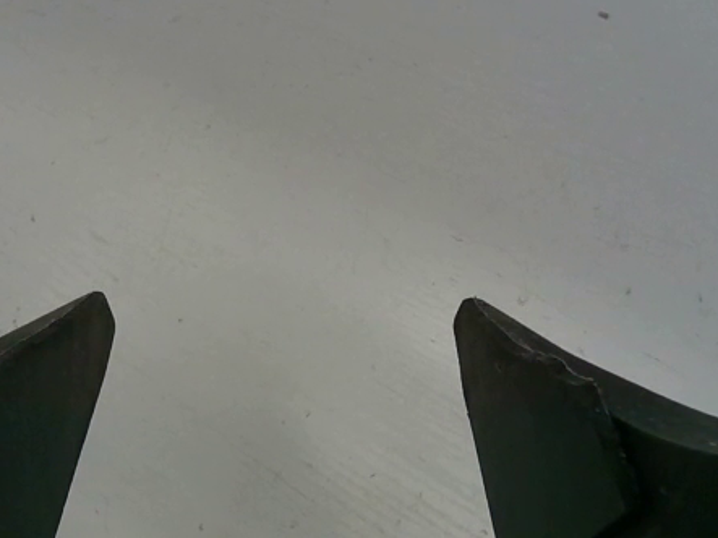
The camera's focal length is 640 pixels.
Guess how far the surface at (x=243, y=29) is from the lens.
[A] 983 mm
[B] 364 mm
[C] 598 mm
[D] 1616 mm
B
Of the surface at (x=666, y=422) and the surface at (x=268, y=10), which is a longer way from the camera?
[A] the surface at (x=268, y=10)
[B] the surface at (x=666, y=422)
A
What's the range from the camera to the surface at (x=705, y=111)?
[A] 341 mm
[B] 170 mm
A
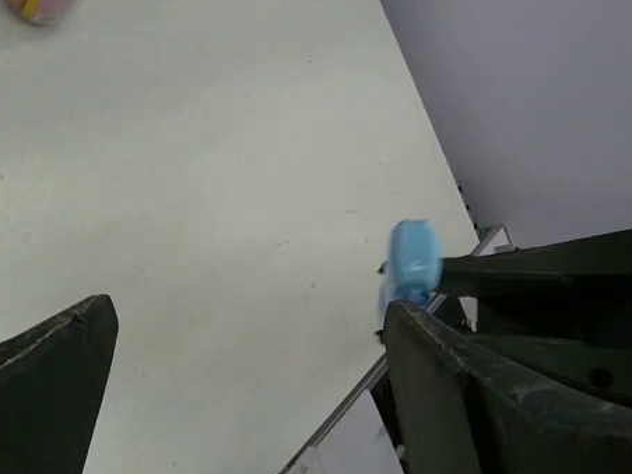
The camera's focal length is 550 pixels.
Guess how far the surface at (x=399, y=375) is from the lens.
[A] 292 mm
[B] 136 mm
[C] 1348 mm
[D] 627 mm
B
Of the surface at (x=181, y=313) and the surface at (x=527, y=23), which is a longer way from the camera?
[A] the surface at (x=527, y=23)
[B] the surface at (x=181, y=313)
A
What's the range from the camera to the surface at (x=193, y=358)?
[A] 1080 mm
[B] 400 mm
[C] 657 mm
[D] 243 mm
B
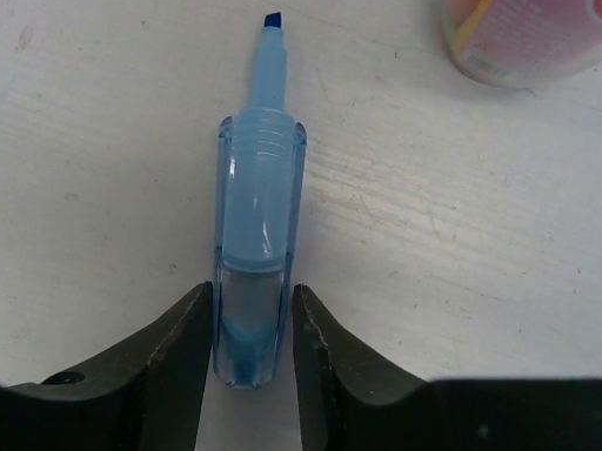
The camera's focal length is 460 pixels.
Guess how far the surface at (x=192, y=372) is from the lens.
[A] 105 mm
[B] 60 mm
A
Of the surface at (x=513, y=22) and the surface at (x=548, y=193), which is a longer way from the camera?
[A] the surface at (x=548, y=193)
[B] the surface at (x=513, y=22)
A
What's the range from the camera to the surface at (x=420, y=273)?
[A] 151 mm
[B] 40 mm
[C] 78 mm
A
